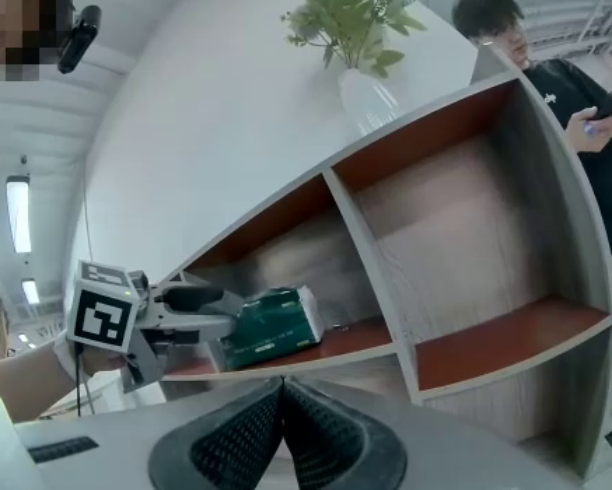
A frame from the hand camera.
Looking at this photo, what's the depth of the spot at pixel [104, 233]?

Roughly 0.912 m

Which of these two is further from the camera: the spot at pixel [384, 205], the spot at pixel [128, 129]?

The spot at pixel [128, 129]

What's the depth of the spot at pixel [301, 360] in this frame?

Roughly 0.262 m

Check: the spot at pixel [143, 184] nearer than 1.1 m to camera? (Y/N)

Y

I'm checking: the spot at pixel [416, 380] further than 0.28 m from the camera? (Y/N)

N

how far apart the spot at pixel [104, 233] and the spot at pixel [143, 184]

Roughly 0.594 m

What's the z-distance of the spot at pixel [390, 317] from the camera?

Roughly 0.207 m

